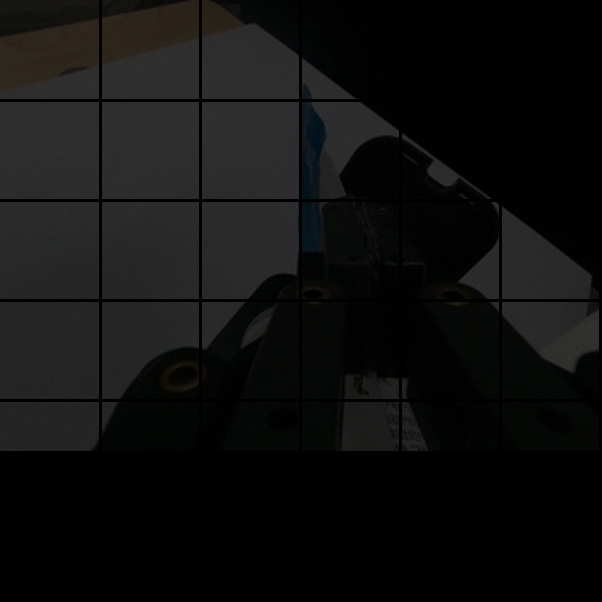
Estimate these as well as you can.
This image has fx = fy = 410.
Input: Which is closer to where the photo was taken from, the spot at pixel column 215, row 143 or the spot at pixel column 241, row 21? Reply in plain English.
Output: The spot at pixel column 215, row 143 sits closer.
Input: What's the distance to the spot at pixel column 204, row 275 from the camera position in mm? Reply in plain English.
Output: Roughly 285 mm.
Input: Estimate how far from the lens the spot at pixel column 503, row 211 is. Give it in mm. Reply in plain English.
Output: Roughly 459 mm from the viewpoint.
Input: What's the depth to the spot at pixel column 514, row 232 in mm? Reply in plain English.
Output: Close to 444 mm.
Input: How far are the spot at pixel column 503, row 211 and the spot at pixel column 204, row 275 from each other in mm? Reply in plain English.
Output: approx 350 mm
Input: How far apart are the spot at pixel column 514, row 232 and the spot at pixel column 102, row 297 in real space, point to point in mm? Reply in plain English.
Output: I'd say 408 mm.
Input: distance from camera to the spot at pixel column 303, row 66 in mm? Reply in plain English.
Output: 502 mm from the camera.
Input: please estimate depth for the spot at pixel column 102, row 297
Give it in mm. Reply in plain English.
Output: Around 253 mm.
